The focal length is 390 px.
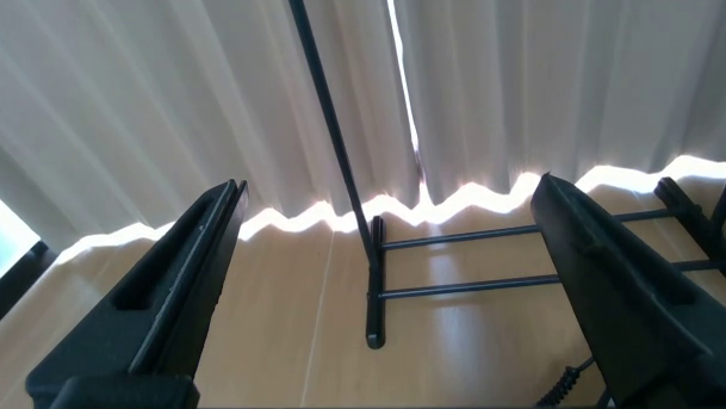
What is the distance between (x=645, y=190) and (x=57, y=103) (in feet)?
5.36

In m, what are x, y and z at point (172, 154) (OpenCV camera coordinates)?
(-0.577, -0.152, 1.188)

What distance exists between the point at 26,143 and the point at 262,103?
0.82m

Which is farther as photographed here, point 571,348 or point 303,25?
point 571,348

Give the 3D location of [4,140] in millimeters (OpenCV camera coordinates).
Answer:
(-1131, -202, 1232)

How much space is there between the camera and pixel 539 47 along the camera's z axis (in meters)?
0.90

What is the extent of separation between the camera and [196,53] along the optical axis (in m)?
0.99

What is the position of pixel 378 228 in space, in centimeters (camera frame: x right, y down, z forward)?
(4.3, 6.8, 116.4)

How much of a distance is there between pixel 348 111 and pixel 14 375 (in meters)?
1.21

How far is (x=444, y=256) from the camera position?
1.04 meters

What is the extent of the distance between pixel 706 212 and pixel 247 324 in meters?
1.16

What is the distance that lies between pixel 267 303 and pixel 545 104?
88.7 cm

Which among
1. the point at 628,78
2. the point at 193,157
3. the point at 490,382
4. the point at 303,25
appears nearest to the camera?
the point at 303,25

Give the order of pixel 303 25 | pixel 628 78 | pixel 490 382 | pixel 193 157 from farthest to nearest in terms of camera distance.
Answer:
pixel 193 157
pixel 628 78
pixel 490 382
pixel 303 25

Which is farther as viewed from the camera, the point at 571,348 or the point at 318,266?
the point at 318,266

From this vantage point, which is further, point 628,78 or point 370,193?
point 370,193

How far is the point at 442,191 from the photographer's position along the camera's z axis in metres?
1.16

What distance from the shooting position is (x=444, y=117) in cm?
102.6

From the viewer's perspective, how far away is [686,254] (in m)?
0.88

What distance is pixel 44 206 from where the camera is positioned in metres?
1.41

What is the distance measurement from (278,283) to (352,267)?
0.22 m

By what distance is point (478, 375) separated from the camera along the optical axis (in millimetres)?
798

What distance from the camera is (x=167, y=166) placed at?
122.0cm
